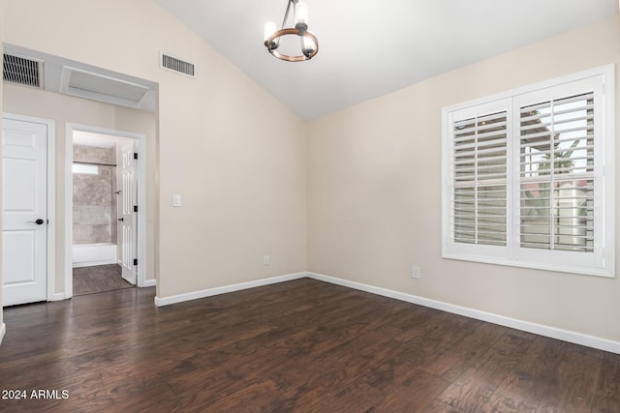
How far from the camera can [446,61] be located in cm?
315

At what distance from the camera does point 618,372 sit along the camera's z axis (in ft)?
6.73

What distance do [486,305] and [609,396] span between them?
47.1 inches

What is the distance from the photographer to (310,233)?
5.02m

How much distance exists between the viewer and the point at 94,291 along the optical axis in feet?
13.8

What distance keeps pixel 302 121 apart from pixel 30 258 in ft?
13.4

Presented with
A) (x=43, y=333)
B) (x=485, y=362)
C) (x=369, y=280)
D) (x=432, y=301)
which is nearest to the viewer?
(x=485, y=362)

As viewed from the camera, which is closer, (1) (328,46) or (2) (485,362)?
(2) (485,362)

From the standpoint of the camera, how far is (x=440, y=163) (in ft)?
10.9

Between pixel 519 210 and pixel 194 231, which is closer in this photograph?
pixel 519 210

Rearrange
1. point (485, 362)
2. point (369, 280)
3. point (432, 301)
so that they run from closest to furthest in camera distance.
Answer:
point (485, 362)
point (432, 301)
point (369, 280)

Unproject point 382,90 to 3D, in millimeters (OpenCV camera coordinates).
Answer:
(921, -1484, 3822)

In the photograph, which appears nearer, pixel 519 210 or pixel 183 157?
pixel 519 210

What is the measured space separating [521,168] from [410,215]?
3.98 ft

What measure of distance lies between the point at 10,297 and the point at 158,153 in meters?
2.38

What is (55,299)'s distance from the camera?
370 cm

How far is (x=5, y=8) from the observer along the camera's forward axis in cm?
260

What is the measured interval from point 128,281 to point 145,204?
136cm

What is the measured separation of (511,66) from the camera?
9.35 ft

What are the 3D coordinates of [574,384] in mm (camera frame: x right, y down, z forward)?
(1706, 1148, 1928)

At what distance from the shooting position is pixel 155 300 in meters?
3.52

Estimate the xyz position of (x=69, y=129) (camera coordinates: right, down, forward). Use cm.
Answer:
(-305, -98, 379)

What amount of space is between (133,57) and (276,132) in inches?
80.7
